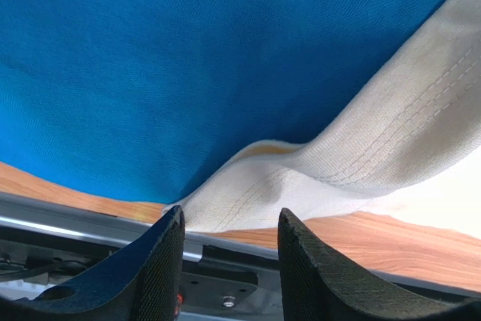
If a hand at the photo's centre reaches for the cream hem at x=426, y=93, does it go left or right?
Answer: Right.
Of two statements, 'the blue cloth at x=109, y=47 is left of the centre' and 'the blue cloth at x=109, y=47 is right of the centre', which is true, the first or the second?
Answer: The first.
